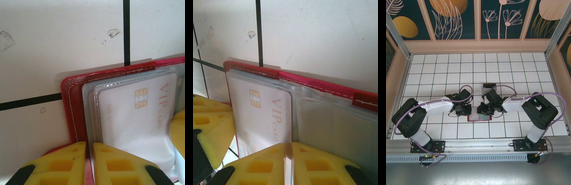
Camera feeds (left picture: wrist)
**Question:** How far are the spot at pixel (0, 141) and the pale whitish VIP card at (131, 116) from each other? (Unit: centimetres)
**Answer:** 7.5

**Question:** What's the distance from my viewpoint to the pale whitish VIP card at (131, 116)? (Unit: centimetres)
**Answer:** 9.2

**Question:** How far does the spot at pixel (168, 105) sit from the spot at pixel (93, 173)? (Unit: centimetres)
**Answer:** 6.6

